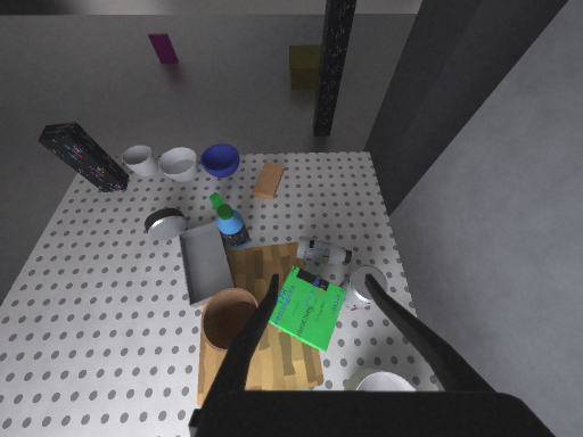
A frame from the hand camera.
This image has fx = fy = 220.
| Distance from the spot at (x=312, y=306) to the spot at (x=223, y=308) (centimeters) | 25.0 cm |
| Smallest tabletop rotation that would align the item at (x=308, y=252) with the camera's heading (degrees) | 78 degrees |
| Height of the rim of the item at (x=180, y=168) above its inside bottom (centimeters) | 3.9 cm |
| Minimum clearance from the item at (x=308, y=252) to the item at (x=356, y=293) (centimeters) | 3.0 cm |
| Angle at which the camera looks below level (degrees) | 61 degrees |
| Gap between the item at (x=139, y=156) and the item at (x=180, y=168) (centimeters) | 2.1 cm |
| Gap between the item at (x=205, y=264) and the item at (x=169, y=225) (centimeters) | 1.3 cm |
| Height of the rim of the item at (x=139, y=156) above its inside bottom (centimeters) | 4.9 cm |
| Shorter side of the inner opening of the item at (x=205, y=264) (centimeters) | 8.9 cm |
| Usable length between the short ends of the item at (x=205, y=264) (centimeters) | 17.1 cm |
